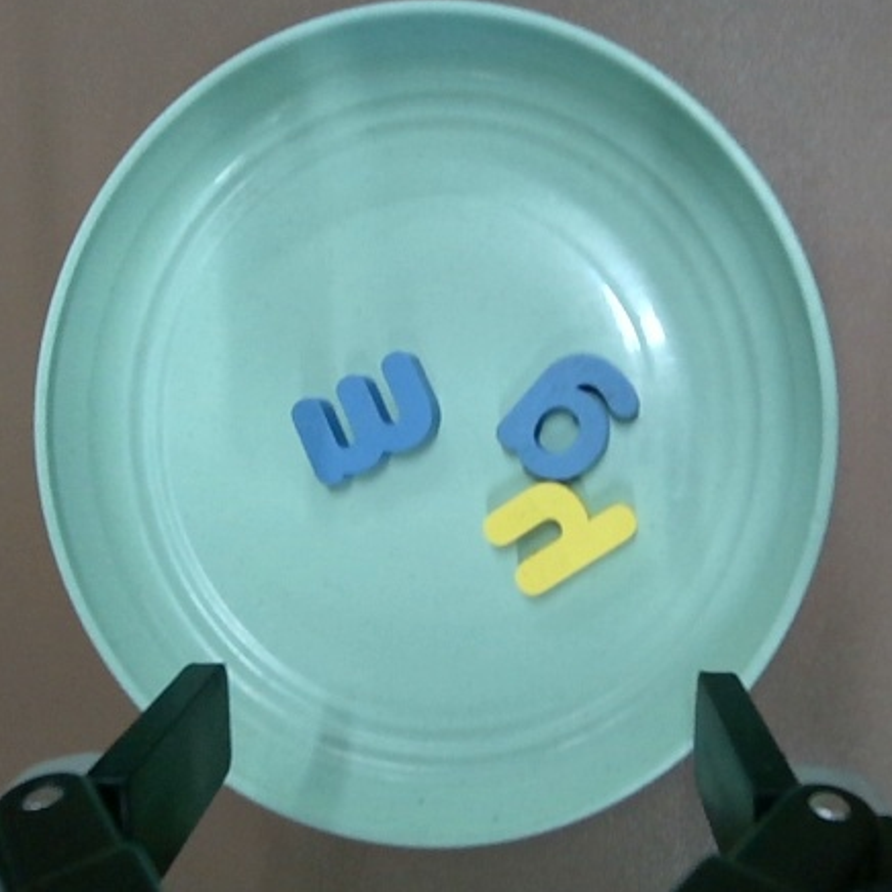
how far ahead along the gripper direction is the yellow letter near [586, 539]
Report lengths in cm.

3.1 centimeters from the fingertips.

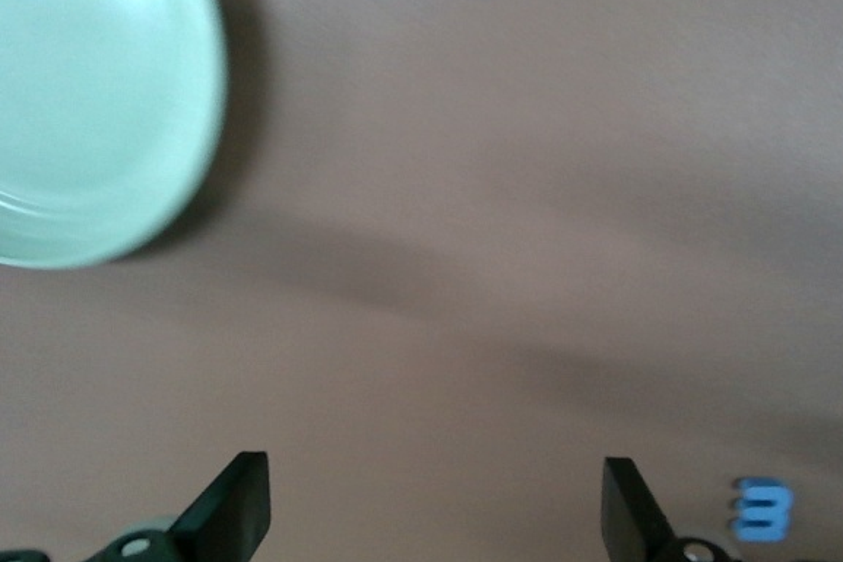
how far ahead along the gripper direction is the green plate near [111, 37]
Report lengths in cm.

9.1 centimeters from the fingertips.

